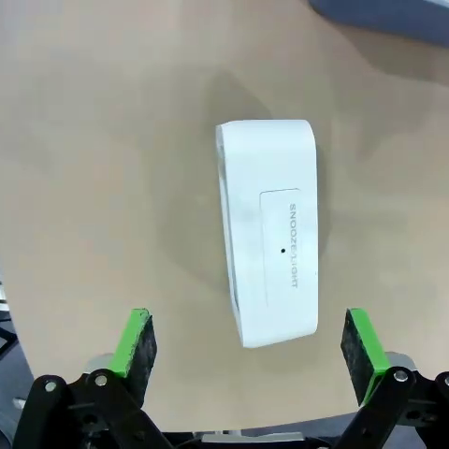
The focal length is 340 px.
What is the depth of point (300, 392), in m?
0.302
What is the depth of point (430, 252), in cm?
28.2
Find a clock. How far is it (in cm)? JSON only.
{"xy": [266, 229], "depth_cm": 16.9}
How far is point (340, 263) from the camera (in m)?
0.267
